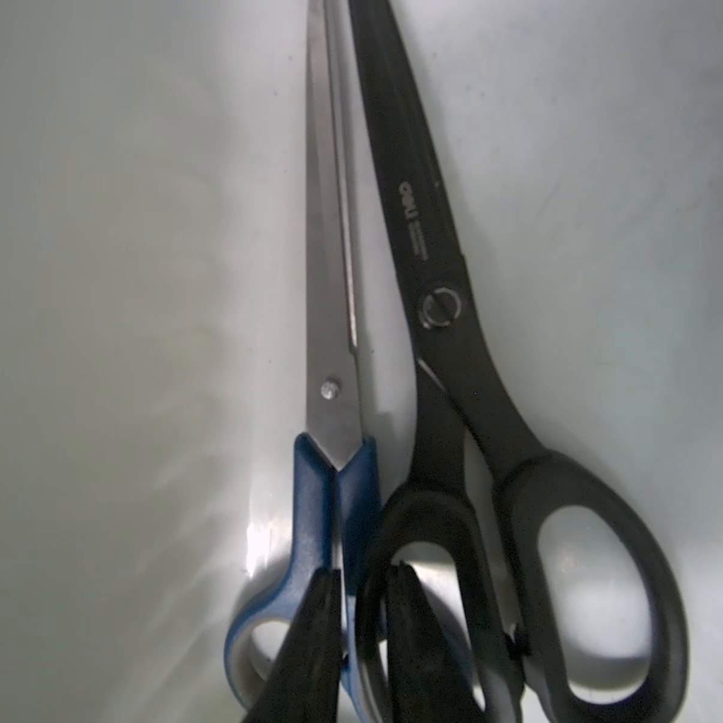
Is the gripper to the left of the black scissors near (544, 483) in the image? (yes/no) -> yes
does the blue scissors near (335, 463) fall within 0.06 m of gripper tips
(yes/no) -> yes
up or down, gripper frame, gripper line to the black scissors near (544, 483), how far
Round it. Answer in a sentence. -> To line the gripper up with the black scissors near (544, 483) in its own frame, it must move 0.03 m up.
